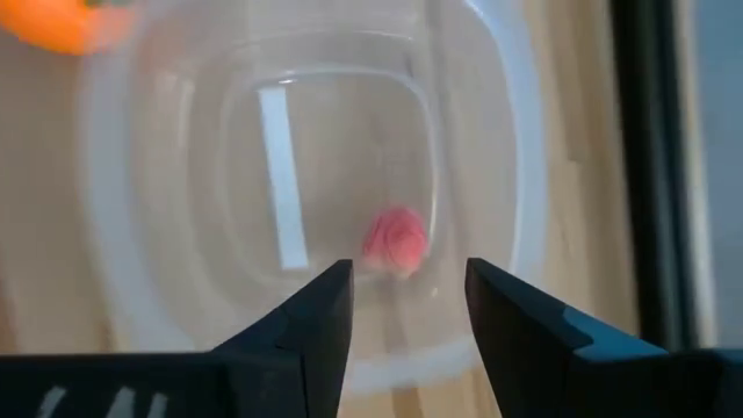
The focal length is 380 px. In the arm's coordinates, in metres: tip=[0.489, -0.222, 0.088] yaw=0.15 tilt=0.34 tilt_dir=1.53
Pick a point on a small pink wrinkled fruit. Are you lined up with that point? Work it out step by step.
Small pink wrinkled fruit: pixel (396, 242)
Where the gripper would land: (390, 245)
Gap right in the image: about 0.002 m
Gap up in the image: about 0.002 m
Image right, in the arm's axes = (cos(yaw), sin(yaw)) = (cos(0.15), sin(0.15)) = (0.989, 0.149)
Image up, in the arm's axes = (-sin(yaw), cos(yaw)) = (-0.149, 0.989)
Move = gap right * image right + gap up * image up = 0.002 * (0.989, 0.149) + 0.002 * (-0.149, 0.989) = (0.002, 0.002) m
New position = tip + move = (0.489, -0.222) + (0.002, 0.002) = (0.491, -0.220) m
Length of the move = sqrt(0.002^2 + 0.002^2) = 0.003 m
Lined up (within 0.02 m)? 0.003 < 0.02, so yes
